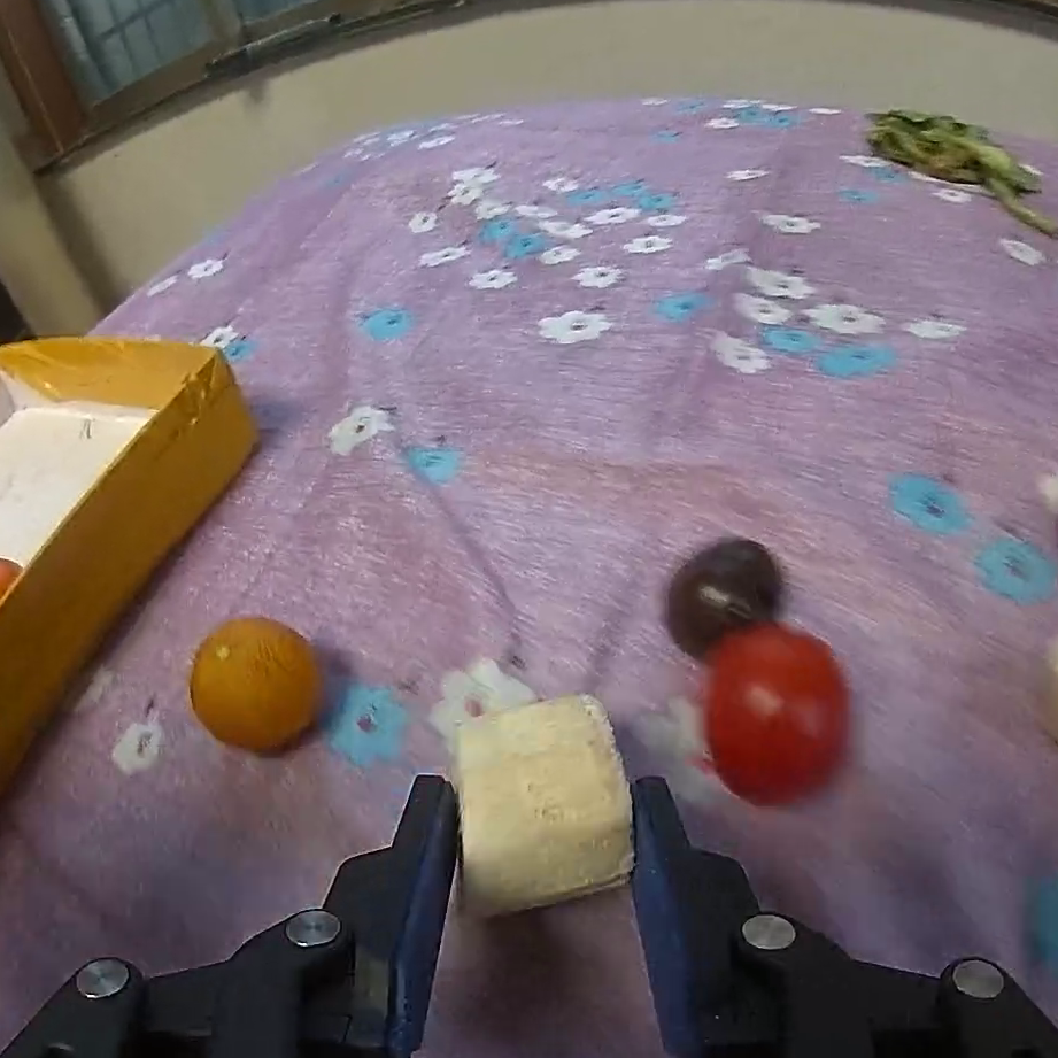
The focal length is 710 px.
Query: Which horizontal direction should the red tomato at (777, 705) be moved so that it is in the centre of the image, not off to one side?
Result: left
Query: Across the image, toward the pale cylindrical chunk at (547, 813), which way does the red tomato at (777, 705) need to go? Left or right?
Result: left
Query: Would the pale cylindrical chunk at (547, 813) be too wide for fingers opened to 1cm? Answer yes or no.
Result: Yes.
